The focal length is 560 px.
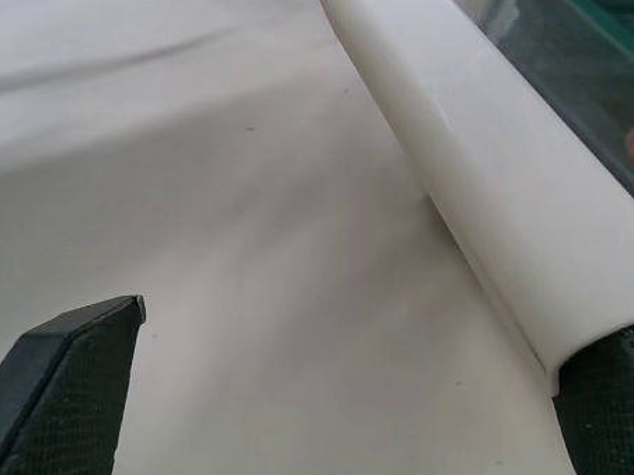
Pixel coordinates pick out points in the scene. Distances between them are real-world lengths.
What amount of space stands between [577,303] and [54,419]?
0.232ft

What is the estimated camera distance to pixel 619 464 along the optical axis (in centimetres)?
7.0

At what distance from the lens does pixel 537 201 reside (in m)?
0.094

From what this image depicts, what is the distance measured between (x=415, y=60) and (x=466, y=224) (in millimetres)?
44

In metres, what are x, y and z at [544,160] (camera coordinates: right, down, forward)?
(0.042, -0.014, 0.103)

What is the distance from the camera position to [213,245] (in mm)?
237

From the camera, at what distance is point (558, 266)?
81mm

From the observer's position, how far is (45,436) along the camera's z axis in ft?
0.206

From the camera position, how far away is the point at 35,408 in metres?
0.062

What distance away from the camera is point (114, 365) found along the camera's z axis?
3.31 inches

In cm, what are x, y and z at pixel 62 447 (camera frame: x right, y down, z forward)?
(-3.1, 2.6, 6.6)

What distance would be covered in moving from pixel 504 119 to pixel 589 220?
1.41 inches

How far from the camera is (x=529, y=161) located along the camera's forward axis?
0.341 ft

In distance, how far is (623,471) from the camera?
6.9 centimetres

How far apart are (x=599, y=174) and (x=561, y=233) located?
16mm

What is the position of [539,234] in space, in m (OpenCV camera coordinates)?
(0.035, 0.000, 0.087)
